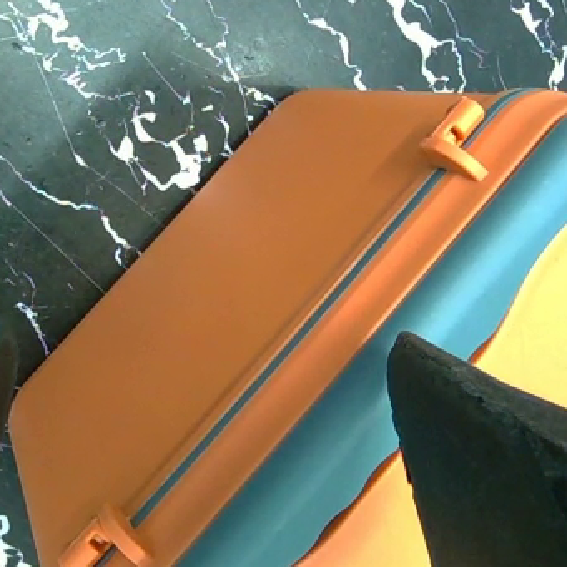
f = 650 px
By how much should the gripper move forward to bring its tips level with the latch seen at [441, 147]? 5.0 cm
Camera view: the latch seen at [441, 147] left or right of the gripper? right
